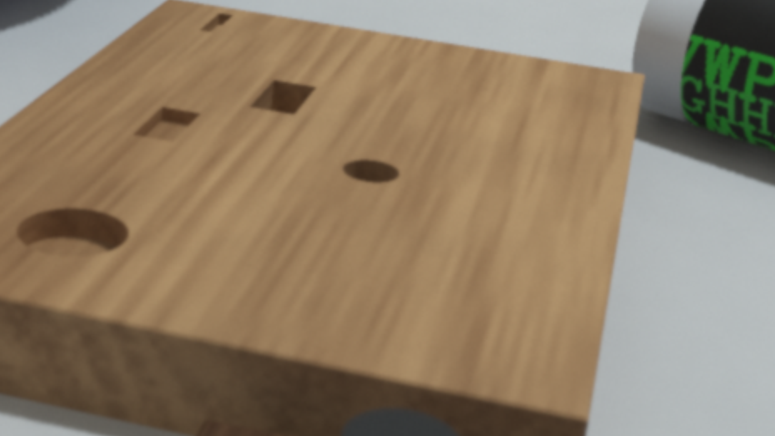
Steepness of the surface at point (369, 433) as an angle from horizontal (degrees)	0
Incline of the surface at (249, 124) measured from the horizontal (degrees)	0
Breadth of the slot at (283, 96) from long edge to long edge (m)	0.011
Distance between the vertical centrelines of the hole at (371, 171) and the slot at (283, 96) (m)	0.046
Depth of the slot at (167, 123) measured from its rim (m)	0.003
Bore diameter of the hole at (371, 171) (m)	0.012
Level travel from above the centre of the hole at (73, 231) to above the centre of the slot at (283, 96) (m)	0.091
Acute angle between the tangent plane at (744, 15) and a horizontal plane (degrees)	53
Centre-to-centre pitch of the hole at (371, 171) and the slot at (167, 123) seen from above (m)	0.049
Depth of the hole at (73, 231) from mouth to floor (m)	0.006
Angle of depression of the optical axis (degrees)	25
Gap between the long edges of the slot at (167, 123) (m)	0.009
